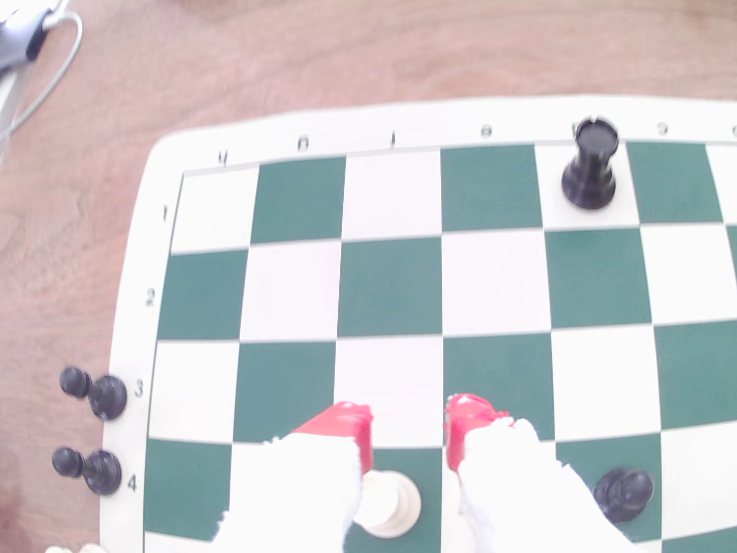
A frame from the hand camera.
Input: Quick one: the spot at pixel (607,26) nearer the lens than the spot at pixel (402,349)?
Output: No.
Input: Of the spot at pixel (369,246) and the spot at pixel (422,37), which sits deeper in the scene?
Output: spot at pixel (422,37)
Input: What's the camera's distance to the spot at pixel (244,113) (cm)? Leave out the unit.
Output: 27.6
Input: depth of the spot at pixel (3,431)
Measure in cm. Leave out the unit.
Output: 23.8
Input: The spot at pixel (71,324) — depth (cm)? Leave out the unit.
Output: 25.2
